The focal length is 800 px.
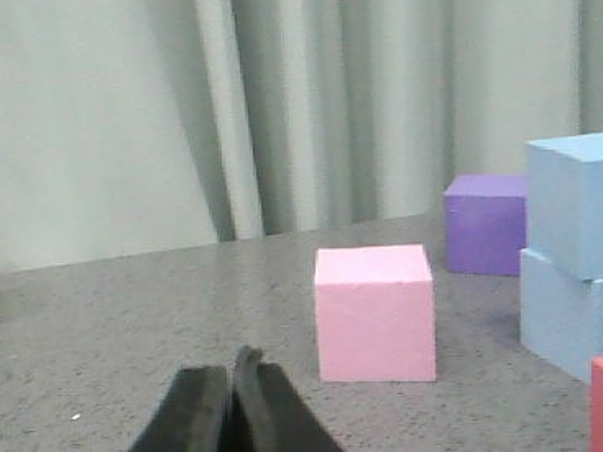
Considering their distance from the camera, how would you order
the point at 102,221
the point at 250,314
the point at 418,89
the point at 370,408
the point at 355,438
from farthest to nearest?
the point at 418,89 > the point at 102,221 > the point at 250,314 > the point at 370,408 > the point at 355,438

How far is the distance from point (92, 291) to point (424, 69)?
1.174ft

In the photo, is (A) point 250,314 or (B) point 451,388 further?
(A) point 250,314

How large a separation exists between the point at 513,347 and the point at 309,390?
0.124m

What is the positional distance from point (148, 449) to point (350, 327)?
353 millimetres

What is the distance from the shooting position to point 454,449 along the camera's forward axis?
38.2 cm

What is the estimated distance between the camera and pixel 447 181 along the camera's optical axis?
0.801 metres

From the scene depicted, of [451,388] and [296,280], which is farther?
[296,280]

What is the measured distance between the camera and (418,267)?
446 millimetres

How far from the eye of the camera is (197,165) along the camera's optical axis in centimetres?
71.3

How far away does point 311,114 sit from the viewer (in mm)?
724

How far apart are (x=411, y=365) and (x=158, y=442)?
362 millimetres

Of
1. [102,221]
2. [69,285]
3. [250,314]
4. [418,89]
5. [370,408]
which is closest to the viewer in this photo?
[370,408]

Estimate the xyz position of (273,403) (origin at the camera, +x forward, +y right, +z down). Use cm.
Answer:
(10.4, -0.4, 2.3)

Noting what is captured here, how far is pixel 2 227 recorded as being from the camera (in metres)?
0.675

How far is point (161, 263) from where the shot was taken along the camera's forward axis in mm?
670

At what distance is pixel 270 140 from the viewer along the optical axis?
0.742 m

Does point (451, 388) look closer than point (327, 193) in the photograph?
Yes

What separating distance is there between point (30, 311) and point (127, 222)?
0.445 feet

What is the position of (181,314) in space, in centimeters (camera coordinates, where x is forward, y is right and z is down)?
(56.2, -8.4, 6.3)

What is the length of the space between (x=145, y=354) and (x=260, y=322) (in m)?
0.081

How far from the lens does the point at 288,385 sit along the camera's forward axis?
0.364 feet

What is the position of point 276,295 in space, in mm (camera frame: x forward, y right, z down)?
(584, -18, 50)
